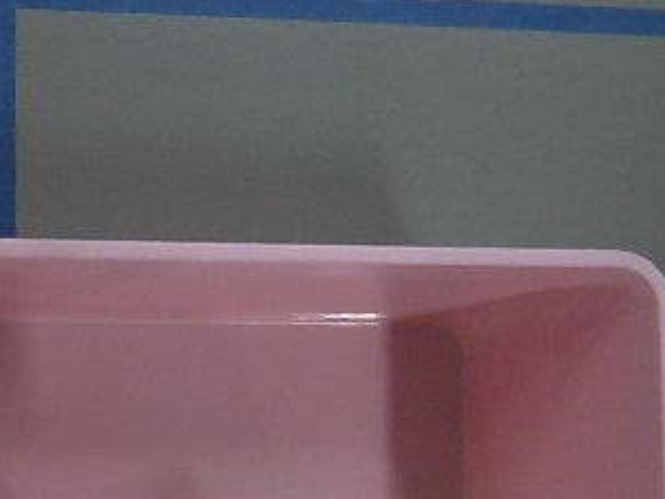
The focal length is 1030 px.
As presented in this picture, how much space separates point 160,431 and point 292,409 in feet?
0.144

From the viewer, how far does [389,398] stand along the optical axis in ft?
1.120

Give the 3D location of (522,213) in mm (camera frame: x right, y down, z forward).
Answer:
(65, -12, 370)

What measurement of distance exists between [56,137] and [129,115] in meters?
0.025

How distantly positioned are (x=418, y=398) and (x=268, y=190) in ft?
0.279

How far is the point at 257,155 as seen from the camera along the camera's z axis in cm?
34.5

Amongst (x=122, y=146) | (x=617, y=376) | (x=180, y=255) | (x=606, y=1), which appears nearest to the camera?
(x=180, y=255)

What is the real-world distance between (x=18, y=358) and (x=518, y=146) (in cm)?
18.6

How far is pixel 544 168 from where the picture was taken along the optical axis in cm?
37.5

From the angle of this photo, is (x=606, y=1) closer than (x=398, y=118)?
No

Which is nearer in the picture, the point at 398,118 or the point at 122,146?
the point at 122,146

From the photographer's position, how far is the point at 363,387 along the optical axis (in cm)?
33.9

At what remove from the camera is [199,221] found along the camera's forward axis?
336mm

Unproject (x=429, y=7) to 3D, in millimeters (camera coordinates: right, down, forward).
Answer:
(33, -83, 370)

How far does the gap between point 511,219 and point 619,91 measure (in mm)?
63

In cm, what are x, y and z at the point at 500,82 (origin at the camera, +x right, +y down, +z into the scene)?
(5.7, -5.7, 37.4)

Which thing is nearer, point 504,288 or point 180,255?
point 180,255

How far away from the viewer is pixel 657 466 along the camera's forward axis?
0.264 metres

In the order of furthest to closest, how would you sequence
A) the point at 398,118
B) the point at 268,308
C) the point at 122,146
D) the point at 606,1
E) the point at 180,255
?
the point at 606,1, the point at 398,118, the point at 122,146, the point at 268,308, the point at 180,255

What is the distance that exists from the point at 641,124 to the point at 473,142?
6.4 centimetres

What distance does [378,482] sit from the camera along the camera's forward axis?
1.104 feet

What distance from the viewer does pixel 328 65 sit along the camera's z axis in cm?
35.6

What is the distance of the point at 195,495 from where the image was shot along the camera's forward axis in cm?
31.9
